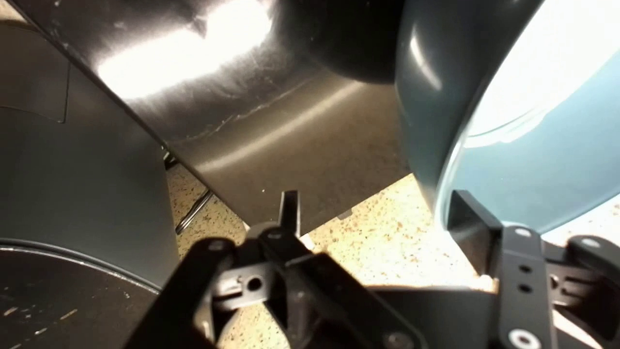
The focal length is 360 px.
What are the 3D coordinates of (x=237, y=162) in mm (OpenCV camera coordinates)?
(-54, -9, 256)

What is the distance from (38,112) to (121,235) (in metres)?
0.13

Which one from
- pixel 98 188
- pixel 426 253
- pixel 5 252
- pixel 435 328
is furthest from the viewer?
pixel 426 253

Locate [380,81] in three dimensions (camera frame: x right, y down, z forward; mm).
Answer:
(50, -68, 260)

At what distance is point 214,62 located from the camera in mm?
196

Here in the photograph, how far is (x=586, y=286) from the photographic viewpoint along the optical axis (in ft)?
0.37

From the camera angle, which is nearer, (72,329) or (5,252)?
(5,252)

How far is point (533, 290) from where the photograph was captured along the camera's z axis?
87mm

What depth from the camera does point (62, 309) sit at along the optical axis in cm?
26.3

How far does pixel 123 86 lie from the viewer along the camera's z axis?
0.607 ft

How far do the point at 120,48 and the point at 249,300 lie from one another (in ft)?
0.45

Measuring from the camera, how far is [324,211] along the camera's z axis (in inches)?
13.76

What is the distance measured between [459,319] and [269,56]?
6.77 inches

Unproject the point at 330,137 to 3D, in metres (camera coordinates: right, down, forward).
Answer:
(0.014, -0.030, 0.278)

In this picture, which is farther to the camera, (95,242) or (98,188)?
(98,188)

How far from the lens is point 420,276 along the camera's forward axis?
1.249 ft

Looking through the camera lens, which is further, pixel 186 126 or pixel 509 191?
pixel 509 191

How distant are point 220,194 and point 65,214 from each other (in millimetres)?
109

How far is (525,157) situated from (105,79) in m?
0.29

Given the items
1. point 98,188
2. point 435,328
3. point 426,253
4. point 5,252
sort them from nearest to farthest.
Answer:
1. point 435,328
2. point 5,252
3. point 98,188
4. point 426,253

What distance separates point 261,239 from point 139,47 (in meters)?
0.12

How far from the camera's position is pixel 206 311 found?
88 mm

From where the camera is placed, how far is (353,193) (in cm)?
34.8
